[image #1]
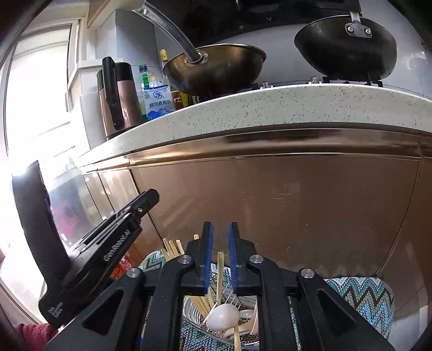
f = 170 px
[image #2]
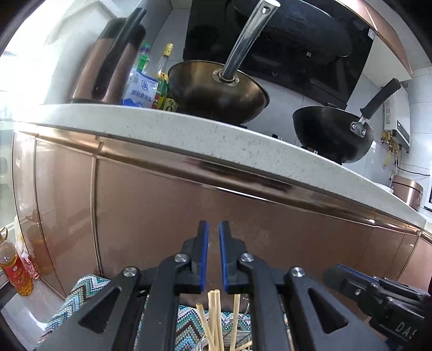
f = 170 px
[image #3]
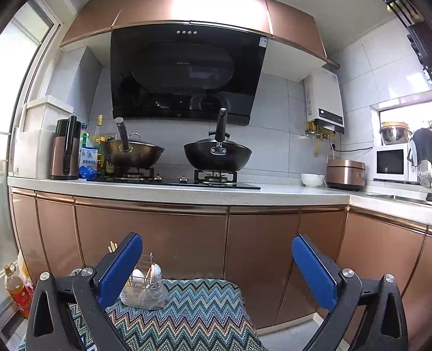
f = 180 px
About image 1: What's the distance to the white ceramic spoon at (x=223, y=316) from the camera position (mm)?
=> 143 millimetres.
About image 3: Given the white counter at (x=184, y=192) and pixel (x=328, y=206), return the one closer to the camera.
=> The white counter at (x=184, y=192).
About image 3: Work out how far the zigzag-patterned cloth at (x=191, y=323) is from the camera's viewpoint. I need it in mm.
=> 343 millimetres.
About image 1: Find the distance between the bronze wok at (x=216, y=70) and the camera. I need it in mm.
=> 364 millimetres.
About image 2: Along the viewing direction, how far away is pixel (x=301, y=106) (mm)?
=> 714 millimetres.
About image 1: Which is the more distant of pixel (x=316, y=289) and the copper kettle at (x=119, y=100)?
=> The copper kettle at (x=119, y=100).
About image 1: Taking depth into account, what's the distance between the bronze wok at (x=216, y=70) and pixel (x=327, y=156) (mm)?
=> 357 millimetres.
